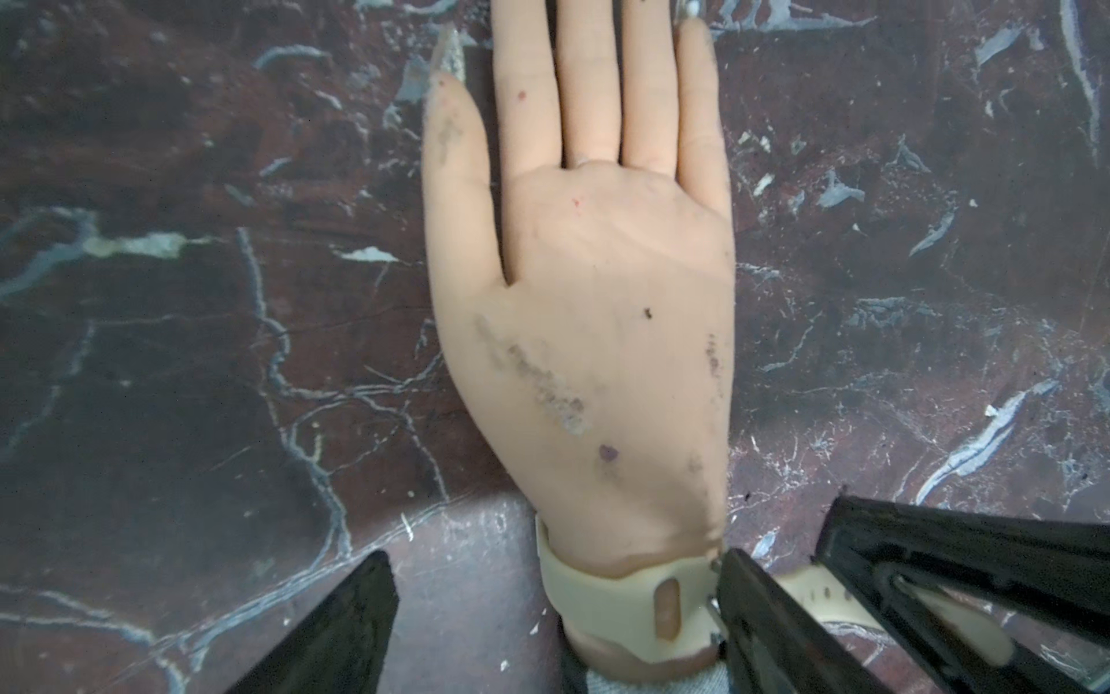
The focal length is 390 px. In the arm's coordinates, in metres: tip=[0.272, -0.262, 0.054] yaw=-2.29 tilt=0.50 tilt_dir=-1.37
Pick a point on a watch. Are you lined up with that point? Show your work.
Watch: pixel (608, 608)
Going straight down, the gripper lands at: (544, 548)
Error right in the picture ≈ 0.014 m
Error up in the picture ≈ -0.012 m
Picture right, in the arm's axes = (cos(yaw), sin(yaw)) = (cos(-2.29), sin(-2.29)) = (-0.659, -0.752)
Picture up, in the arm's axes = (-sin(yaw), cos(yaw)) = (0.752, -0.659)
Move = error right × picture right + error up × picture up = 0.014 × (-0.659, -0.752) + (-0.012) × (0.752, -0.659) = (-0.018, -0.003) m
Goal = tip + move = (0.272, -0.262) + (-0.018, -0.003) = (0.254, -0.265) m
Length of the move = √((-0.018)² + (-0.003)²) = 0.018 m
Lined up (within 0.02 m)? 0.018 < 0.02, so yes
